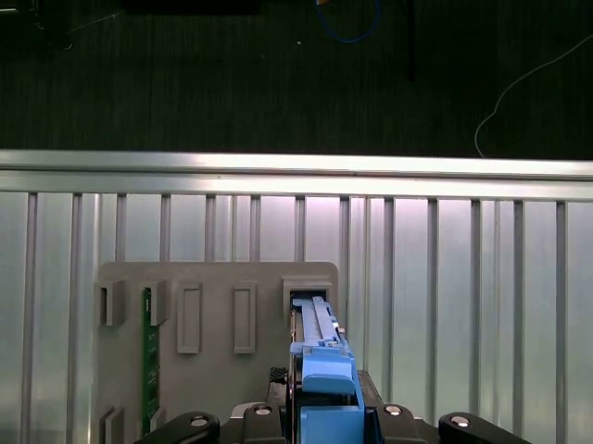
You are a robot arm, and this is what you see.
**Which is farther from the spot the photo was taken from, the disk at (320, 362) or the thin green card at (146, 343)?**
the thin green card

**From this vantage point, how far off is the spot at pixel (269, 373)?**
31.3 cm

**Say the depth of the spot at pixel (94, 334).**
31.9 cm

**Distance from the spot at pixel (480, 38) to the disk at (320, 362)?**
136.2 cm

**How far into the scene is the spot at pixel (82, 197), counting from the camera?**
32.2 cm

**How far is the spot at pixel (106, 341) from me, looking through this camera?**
31.4 cm

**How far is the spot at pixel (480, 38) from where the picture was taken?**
117.0 cm

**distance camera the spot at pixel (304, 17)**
115.8 cm

